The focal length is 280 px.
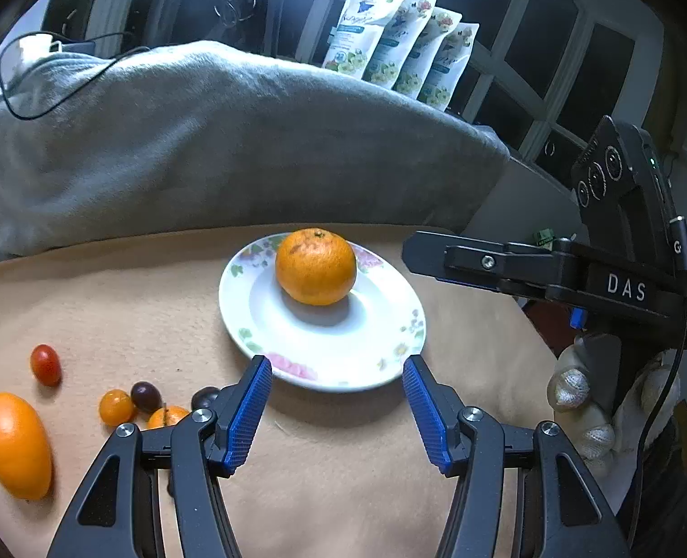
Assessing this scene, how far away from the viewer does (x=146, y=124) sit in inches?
6.21

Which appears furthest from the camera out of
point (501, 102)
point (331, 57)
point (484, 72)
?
point (501, 102)

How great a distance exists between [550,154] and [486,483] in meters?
2.243

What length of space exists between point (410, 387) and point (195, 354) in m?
0.161

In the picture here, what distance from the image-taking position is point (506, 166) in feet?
1.276

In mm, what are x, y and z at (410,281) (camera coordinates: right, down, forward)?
(79, 3, 325)

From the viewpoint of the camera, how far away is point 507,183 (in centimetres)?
42.0

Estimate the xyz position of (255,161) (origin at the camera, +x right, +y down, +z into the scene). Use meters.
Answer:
(-0.080, -0.108, 0.229)

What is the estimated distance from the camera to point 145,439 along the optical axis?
5.8 cm

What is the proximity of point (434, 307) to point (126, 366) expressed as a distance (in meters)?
0.310

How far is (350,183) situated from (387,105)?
0.328 ft

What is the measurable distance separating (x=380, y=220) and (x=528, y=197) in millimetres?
386

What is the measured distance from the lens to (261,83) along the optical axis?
7.19 inches

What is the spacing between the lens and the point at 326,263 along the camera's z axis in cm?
21.9

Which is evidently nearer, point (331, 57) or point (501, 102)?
point (331, 57)

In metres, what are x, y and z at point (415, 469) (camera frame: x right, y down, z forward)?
(0.055, 0.142, 0.167)

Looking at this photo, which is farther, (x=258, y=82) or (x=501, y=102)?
(x=501, y=102)

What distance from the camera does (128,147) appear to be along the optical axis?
0.524 ft

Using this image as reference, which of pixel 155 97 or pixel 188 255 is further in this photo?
pixel 188 255

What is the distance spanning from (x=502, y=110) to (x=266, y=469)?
5.816ft

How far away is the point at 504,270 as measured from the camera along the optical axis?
93 mm

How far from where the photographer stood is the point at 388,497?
0.147 meters

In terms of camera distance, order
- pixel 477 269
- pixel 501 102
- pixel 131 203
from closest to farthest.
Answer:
pixel 477 269, pixel 131 203, pixel 501 102
